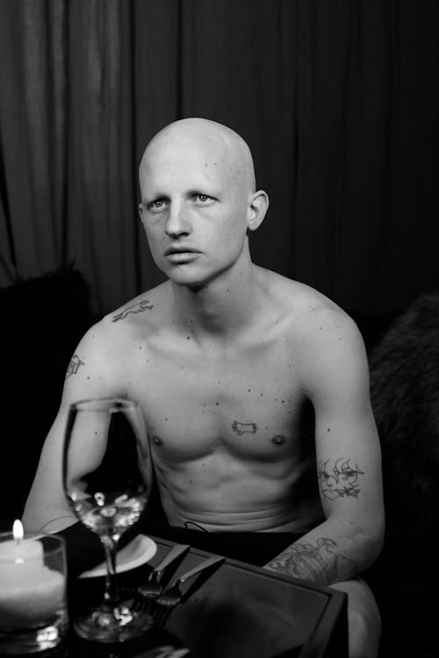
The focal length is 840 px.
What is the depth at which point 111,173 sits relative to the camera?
2877 millimetres

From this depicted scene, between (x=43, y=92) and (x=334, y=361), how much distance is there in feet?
5.29

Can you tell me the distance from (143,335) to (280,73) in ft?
5.28

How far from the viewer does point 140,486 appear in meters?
0.90

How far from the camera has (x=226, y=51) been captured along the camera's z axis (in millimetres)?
2980

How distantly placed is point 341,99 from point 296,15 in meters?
0.35

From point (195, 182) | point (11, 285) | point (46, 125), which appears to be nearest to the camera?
point (195, 182)

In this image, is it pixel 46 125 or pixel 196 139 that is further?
pixel 46 125

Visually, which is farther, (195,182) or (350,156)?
(350,156)

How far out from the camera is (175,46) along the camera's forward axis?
2.92 m

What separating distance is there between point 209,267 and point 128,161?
1.40 metres

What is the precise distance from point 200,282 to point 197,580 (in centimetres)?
69

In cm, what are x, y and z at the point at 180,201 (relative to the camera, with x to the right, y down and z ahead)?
(-7, -24, 157)

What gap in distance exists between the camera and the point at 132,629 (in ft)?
3.00

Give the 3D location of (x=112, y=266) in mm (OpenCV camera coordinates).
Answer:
(-367, -216, 2887)

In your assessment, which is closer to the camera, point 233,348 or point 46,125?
point 233,348

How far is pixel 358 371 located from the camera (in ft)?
5.36

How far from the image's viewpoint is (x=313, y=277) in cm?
319

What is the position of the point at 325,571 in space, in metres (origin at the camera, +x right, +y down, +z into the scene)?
(0.18, 0.41, 1.41)

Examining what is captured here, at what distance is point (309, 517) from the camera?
1820 millimetres

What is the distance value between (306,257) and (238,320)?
1.47 metres

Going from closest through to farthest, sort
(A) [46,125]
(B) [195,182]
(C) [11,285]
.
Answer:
(B) [195,182] < (C) [11,285] < (A) [46,125]

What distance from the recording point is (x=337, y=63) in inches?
124
